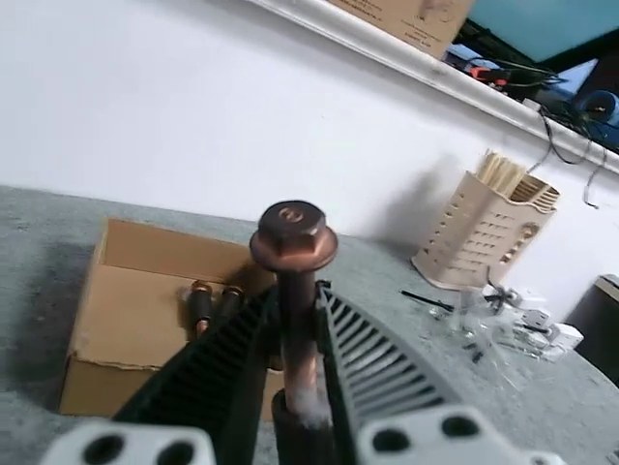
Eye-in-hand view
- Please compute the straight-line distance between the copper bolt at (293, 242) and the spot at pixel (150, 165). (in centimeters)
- roughly 41 cm
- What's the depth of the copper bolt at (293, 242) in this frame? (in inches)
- roughly 4 in
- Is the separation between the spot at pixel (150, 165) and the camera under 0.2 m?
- no
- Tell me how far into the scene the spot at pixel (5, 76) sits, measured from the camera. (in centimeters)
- roughly 39 cm
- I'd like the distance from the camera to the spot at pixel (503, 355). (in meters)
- roughly 0.50 m
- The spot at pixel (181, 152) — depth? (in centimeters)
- roughly 48 cm
